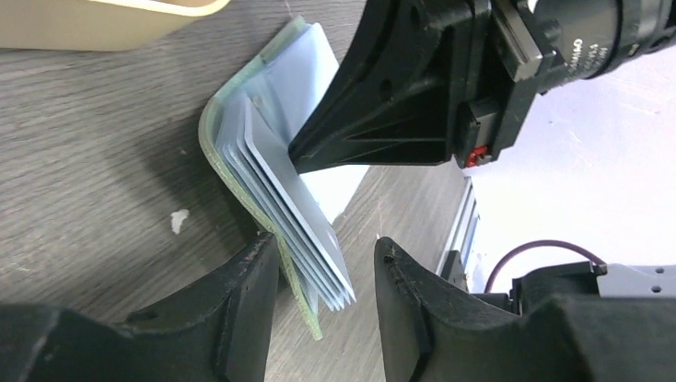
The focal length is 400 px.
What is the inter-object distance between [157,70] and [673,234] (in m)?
0.70

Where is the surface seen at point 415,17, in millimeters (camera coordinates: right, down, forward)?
(24, -53, 122)

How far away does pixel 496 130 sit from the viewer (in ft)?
0.53

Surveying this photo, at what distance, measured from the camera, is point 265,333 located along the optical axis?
119 mm

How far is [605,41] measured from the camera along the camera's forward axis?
139 mm

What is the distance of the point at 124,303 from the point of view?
0.415ft

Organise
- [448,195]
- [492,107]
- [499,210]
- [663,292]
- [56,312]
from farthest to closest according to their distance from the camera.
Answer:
[499,210]
[448,195]
[663,292]
[492,107]
[56,312]

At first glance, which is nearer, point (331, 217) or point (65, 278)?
point (65, 278)

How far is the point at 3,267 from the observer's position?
100 mm

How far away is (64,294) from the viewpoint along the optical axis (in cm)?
11.1

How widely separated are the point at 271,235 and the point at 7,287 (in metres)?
0.07

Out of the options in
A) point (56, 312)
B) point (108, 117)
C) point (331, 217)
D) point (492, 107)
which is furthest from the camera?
point (331, 217)

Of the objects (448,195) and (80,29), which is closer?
(80,29)

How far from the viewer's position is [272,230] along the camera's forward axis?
0.15 m

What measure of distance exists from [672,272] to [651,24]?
253 mm

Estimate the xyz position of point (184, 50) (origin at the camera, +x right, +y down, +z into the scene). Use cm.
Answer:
(-6.3, -5.8, 16.4)

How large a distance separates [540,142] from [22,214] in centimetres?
63.2

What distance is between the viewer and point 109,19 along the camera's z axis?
9.8cm

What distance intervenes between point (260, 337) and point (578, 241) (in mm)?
665

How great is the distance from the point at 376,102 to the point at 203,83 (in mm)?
75

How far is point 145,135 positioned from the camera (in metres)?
0.14

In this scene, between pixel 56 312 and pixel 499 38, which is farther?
pixel 499 38

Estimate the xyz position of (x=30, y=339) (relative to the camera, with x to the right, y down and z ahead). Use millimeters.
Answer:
(-25, 12, 32)
